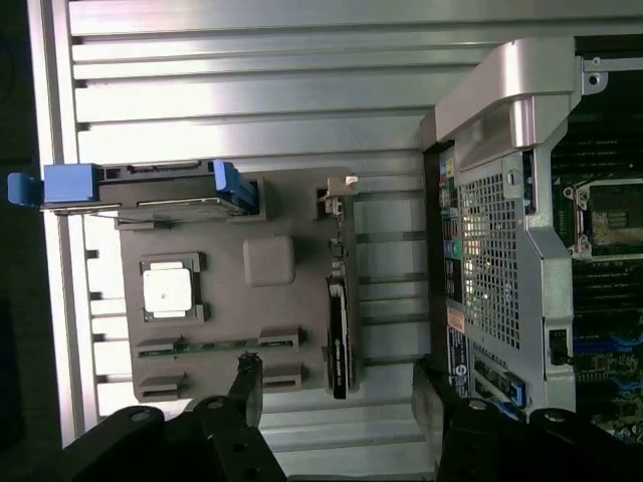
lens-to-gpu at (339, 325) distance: 0.299 m.
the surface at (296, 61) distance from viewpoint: 0.373 m.
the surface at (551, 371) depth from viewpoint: 0.216 m.
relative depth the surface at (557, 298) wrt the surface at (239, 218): -0.119 m.
